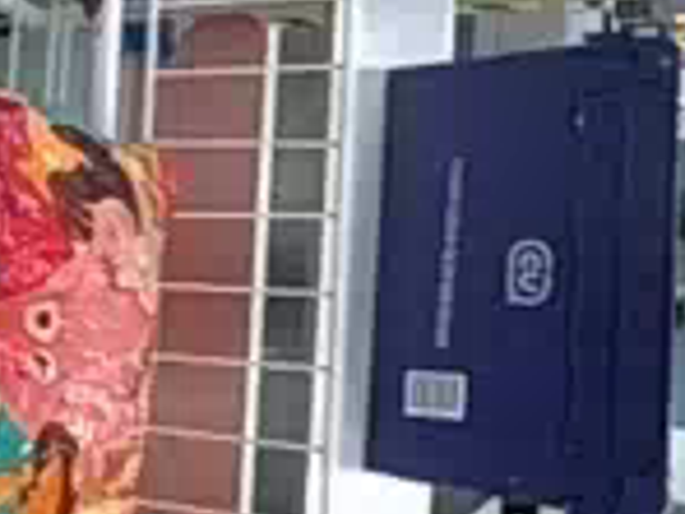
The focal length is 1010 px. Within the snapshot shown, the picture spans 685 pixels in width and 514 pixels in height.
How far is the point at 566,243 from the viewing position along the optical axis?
117.6 centimetres

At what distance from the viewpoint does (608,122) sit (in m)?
1.174

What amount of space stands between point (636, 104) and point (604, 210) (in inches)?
4.75

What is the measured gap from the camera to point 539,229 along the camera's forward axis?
3.894ft

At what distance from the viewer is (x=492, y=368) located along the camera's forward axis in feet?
3.892

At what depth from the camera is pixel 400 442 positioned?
47.76 inches

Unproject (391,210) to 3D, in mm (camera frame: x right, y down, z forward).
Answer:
(53, -57, 1258)

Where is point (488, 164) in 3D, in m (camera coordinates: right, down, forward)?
(0.162, -0.108, 1.221)

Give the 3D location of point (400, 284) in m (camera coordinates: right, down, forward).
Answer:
(0.063, 0.033, 1.242)

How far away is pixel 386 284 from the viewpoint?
49.17 inches

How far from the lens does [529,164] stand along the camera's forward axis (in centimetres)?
120.2

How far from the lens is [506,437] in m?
1.169

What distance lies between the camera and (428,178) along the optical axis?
1.247 meters
